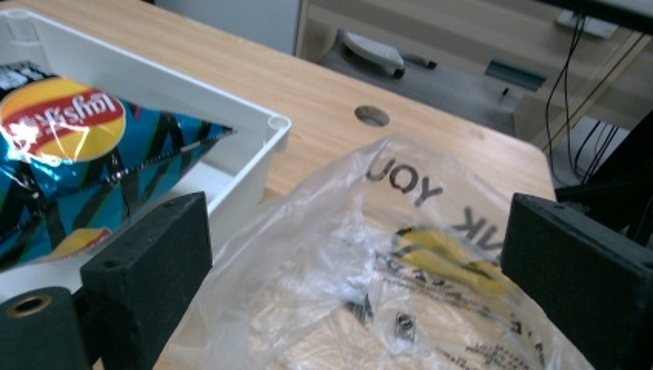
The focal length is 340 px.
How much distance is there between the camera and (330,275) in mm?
259

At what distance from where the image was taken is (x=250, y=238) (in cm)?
21.1

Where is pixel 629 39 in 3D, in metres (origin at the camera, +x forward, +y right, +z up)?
(1.124, 1.022, 0.490)

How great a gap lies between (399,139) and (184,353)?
213mm

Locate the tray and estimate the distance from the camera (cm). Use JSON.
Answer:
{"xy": [254, 131], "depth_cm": 29.0}

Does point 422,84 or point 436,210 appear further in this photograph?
point 422,84

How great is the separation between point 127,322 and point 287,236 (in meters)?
0.170

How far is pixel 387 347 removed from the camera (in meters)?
0.238

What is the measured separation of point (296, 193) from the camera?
0.232 m

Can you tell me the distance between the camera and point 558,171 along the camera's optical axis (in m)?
1.568

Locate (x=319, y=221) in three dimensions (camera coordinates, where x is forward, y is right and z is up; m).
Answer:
(0.246, -0.005, -0.027)

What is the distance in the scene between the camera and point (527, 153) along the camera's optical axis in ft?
1.548

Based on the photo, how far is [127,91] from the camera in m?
0.321

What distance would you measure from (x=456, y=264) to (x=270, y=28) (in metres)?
1.451

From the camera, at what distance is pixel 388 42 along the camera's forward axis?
1395mm

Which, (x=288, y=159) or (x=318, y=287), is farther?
(x=288, y=159)

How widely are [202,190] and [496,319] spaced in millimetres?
273

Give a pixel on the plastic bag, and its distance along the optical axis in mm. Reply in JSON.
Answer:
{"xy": [401, 278], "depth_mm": 279}

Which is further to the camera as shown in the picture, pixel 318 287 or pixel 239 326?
pixel 318 287
